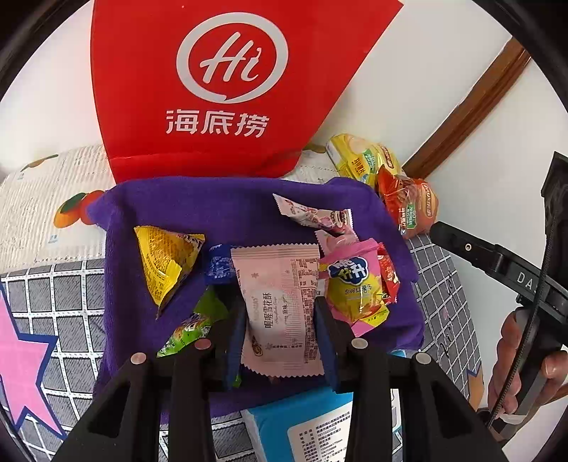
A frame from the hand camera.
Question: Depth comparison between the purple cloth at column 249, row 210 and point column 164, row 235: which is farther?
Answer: the purple cloth at column 249, row 210

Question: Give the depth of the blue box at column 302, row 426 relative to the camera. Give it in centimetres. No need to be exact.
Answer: 11 centimetres

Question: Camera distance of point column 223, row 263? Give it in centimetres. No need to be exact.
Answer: 18 centimetres

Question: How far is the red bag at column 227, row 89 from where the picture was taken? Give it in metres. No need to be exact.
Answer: 0.14 metres

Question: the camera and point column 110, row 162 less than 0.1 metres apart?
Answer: no

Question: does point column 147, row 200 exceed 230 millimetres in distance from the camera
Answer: no

